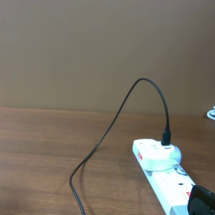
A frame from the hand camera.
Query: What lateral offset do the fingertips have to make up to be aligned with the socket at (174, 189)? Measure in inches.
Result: 5.2 inches right
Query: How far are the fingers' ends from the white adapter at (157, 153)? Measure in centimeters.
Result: 28.3 centimeters
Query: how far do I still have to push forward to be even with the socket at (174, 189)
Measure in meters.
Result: 0.175 meters
